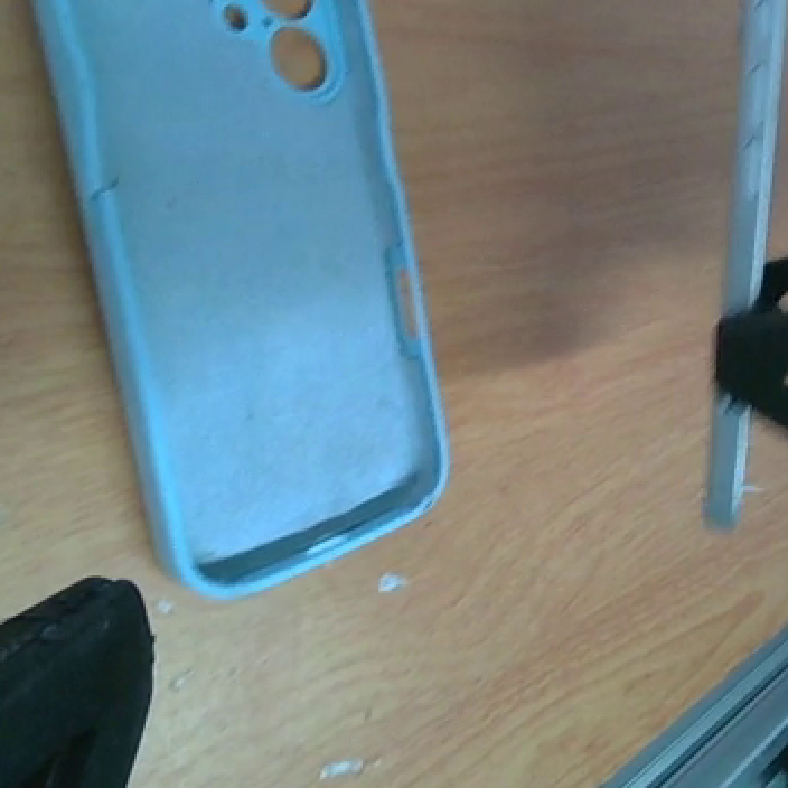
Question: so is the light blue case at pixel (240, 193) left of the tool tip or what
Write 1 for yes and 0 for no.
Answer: 1

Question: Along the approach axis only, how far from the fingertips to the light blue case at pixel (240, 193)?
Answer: About 0.121 m

